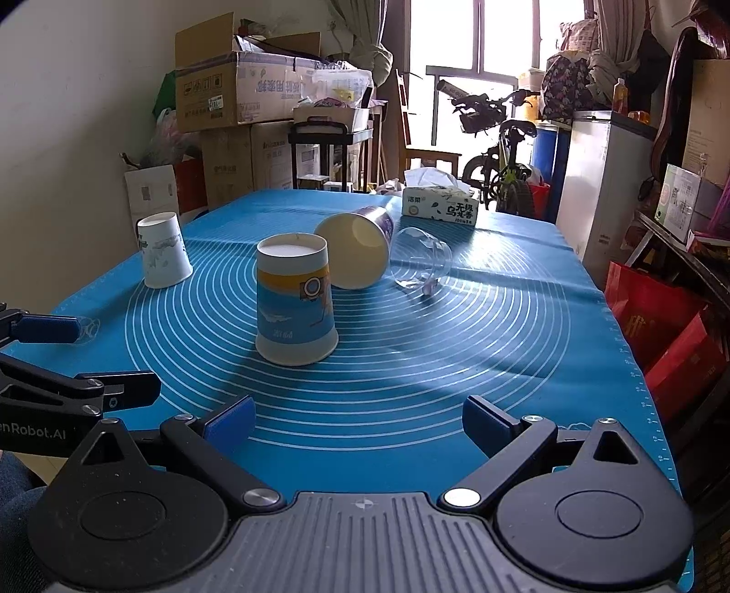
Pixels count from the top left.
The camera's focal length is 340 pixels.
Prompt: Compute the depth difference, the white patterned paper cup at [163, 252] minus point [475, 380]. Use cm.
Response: ~9.5 cm

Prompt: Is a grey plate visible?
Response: No

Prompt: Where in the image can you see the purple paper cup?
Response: [358, 247]

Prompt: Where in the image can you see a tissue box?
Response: [440, 206]

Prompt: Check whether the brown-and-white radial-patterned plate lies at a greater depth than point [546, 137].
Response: Not in this picture

